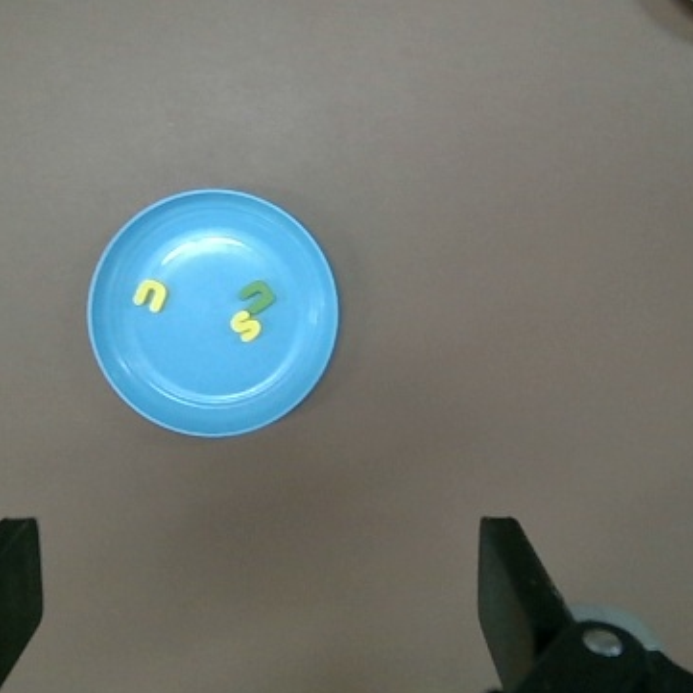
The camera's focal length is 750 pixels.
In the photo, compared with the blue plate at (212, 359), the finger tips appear lower.
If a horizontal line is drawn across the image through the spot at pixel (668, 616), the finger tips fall above it.
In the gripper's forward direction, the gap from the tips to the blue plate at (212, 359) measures 17.3 inches.
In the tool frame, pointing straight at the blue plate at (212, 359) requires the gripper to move down.
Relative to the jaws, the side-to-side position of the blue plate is 2.7 inches to the left.
